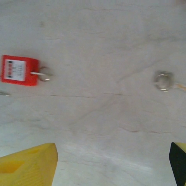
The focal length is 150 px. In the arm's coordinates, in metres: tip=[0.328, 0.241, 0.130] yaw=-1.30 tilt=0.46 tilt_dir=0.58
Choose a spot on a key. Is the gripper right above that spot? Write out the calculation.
Key: at (42, 74)
Spot straight below the gripper: (125, 117)
Gap right in the picture: about -0.110 m
Gap up in the picture: about 0.061 m
Picture right, in the arm's axes = (cos(yaw), sin(yaw)) = (cos(-1.30), sin(-1.30)) = (0.267, -0.964)
Picture up, in the arm's axes = (-sin(yaw), cos(yaw)) = (0.964, 0.267)
Move = gap right * picture right + gap up * picture up = -0.110 * (0.267, -0.964) + 0.061 * (0.964, 0.267) = (0.029, 0.122) m
Target = tip + move = (0.328, 0.241) + (0.029, 0.122) = (0.357, 0.363) m
Distance to move = sqrt(0.029^2 + 0.122^2) = 0.125 m
Lined up (within 0.02 m)? 0.125 >= 0.02, so no
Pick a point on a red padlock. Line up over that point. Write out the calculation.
Red padlock: at (16, 70)
Spot straight below the gripper: (125, 117)
Gap right in the picture: about -0.147 m
Gap up in the picture: about 0.067 m
Picture right, in the arm's axes = (cos(yaw), sin(yaw)) = (cos(-1.30), sin(-1.30)) = (0.267, -0.964)
Picture up, in the arm's axes = (-sin(yaw), cos(yaw)) = (0.964, 0.267)
Move = gap right * picture right + gap up * picture up = -0.147 * (0.267, -0.964) + 0.067 * (0.964, 0.267) = (0.025, 0.160) m
Target = tip + move = (0.328, 0.241) + (0.025, 0.160) = (0.353, 0.401) m
Distance to move = sqrt(0.025^2 + 0.160^2) = 0.162 m
Lined up before the move (within 0.02 m)? 0.162 >= 0.02, so no
